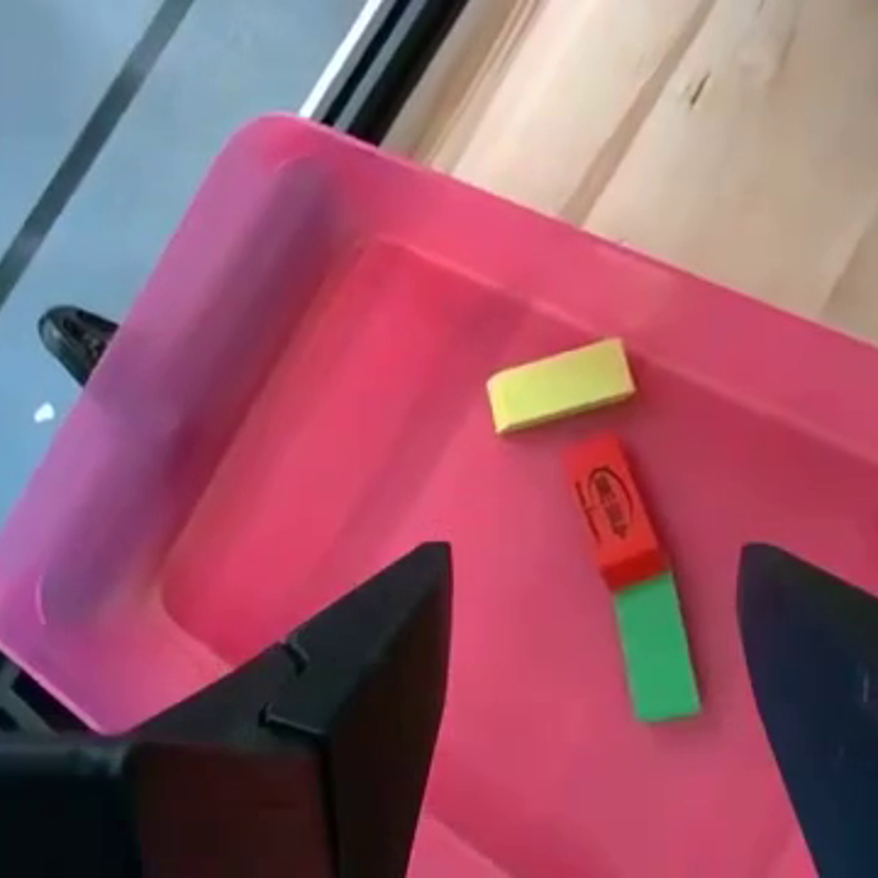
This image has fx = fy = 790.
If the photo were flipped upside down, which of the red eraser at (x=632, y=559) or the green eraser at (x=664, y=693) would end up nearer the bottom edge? the red eraser
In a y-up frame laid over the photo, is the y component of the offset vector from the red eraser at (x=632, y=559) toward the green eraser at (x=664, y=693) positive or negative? negative
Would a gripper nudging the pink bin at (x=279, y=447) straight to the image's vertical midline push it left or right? right
